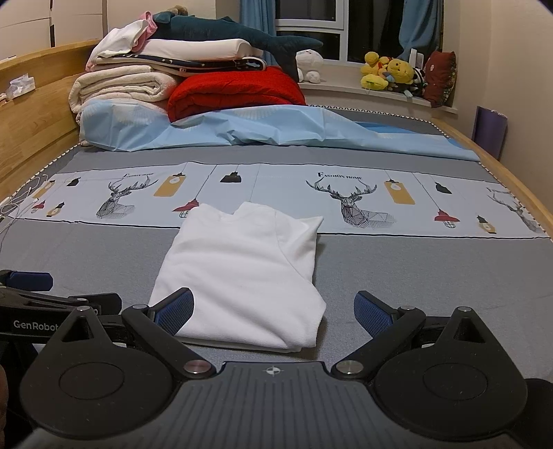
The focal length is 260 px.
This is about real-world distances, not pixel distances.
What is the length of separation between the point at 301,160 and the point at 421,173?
0.399 metres

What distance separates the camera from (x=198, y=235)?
41.5 centimetres

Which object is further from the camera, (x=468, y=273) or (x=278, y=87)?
(x=278, y=87)

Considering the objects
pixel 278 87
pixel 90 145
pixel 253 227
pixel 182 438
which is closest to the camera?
pixel 182 438

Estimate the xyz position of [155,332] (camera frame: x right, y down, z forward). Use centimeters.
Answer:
(-3.8, 3.2, 7.1)

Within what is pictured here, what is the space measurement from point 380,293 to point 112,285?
45.4cm

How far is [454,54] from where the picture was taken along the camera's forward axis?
94.9 cm

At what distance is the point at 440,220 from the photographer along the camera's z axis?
53.1cm

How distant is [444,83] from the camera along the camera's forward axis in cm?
109.9

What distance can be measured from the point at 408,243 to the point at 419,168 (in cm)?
43.7

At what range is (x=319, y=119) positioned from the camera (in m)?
0.857

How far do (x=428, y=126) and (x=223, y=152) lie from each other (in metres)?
1.189

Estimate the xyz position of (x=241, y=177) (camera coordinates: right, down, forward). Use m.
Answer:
(-0.092, -0.150, 0.697)

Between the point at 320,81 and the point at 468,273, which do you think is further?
the point at 320,81

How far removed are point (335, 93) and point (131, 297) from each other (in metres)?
1.423

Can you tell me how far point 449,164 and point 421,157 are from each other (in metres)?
0.125

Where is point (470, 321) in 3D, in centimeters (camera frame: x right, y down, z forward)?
(6.9, 3.2, 6.8)

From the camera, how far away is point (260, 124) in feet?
2.940

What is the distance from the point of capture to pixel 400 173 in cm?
72.5

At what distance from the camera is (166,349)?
6.4 cm

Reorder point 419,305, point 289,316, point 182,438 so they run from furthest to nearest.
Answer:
point 419,305
point 289,316
point 182,438

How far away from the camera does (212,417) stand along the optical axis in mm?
41

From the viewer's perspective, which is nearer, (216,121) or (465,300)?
(465,300)
